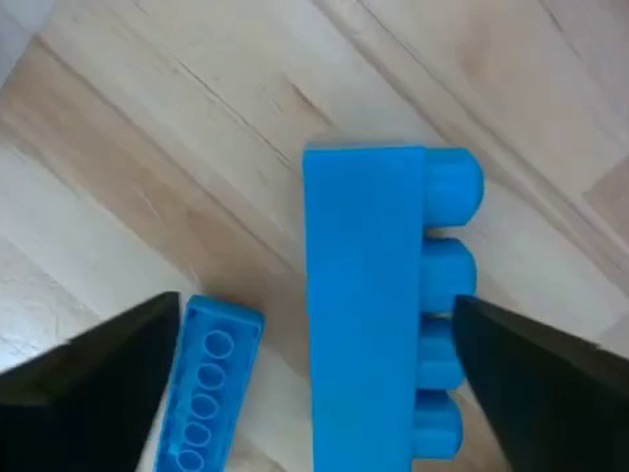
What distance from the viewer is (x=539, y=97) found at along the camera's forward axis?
0.515ft

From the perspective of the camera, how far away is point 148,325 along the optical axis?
3.28 inches

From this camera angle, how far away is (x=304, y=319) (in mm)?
183

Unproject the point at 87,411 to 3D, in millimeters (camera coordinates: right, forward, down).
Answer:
(-35, 62, 27)

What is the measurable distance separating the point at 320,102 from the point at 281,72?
1.8 centimetres

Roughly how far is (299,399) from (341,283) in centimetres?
8.0

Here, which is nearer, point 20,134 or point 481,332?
point 481,332

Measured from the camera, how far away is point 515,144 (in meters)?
0.162

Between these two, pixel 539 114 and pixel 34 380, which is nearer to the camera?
pixel 34 380

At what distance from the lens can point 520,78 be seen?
155mm

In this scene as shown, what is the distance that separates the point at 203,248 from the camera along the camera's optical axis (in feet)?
0.573

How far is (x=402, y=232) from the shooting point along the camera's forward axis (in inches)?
5.47

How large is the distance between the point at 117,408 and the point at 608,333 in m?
0.190

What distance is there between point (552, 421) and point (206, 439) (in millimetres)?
152

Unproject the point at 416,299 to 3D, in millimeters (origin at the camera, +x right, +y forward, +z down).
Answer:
(33, 144, 21)

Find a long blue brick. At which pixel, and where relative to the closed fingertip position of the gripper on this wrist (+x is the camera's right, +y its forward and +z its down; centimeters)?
[368, 315], offset (1.7, 3.7, 0.8)

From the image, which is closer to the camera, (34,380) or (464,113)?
(34,380)

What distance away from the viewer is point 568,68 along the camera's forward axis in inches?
6.07
